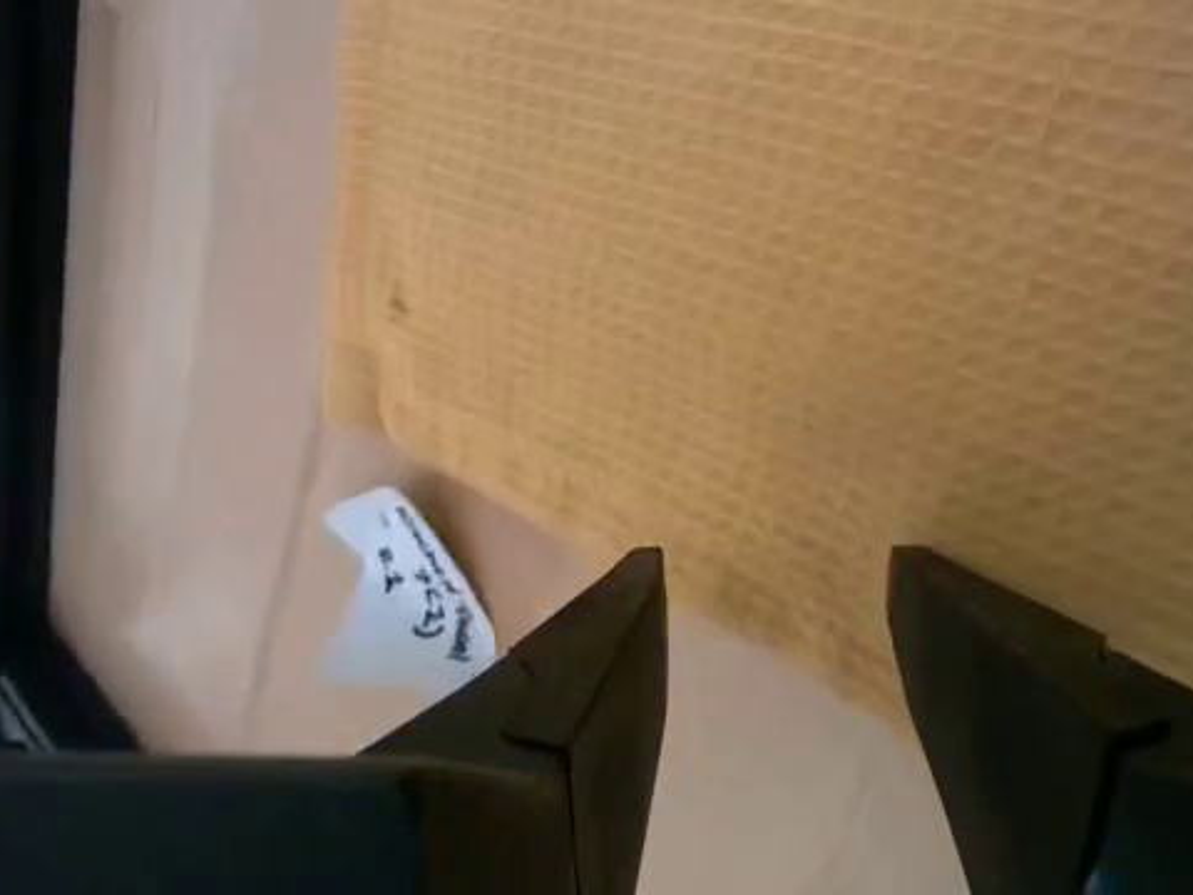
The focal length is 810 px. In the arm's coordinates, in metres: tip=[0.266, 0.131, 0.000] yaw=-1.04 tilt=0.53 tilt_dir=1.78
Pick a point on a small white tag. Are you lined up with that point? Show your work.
Small white tag: pixel (408, 590)
Spot straight below the gripper: (812, 568)
Error right in the image ≈ -0.091 m
Error up in the image ≈ -0.020 m
Image right, in the arm's axes = (cos(yaw), sin(yaw)) = (cos(-1.04), sin(-1.04)) = (0.506, -0.862)
Image up, in the arm's axes = (-sin(yaw), cos(yaw)) = (0.862, 0.506)
Move = error right × image right + error up × image up = -0.091 × (0.506, -0.862) + (-0.020) × (0.862, 0.506) = (-0.063, 0.068) m
Goal = tip + move = (0.266, 0.131) + (-0.063, 0.068) = (0.203, 0.199) m
Distance to move = √((-0.063)² + 0.068²) = 0.093 m
Lined up (within 0.02 m)? 0.093 ≥ 0.02, so no
